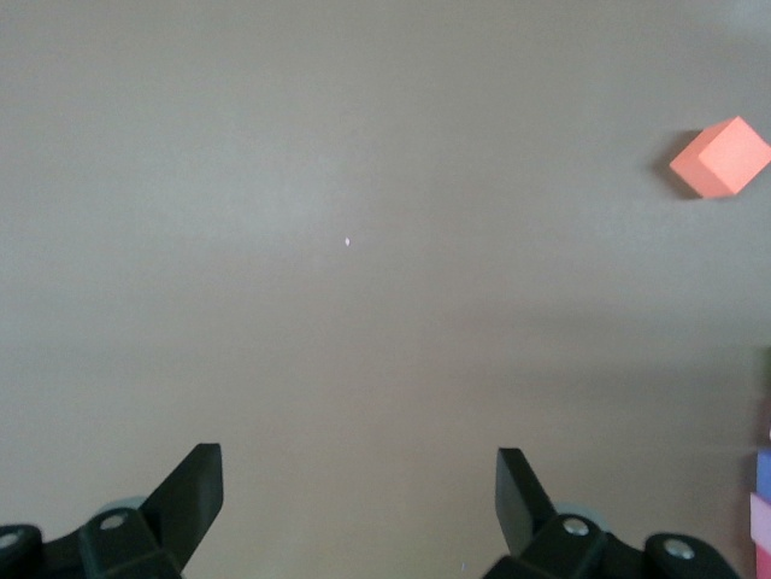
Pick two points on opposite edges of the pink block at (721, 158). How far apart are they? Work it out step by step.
Real span ≈ 8.0 cm
Edges: (698, 135), (746, 182)
Apparent span = √((746 - 698)² + (182 - 135)²) = 67 px
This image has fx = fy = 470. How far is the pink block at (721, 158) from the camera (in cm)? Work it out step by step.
Distance from the camera = focal length × real span / apparent span = 470 × 8.0 / 67 = 56.1 cm
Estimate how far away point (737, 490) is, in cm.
62.2
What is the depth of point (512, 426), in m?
0.63
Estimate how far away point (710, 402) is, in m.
0.61
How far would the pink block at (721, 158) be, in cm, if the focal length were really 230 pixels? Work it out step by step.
Distance from the camera = focal length × real span / apparent span = 230 × 8.0 / 67 = 27.5 cm
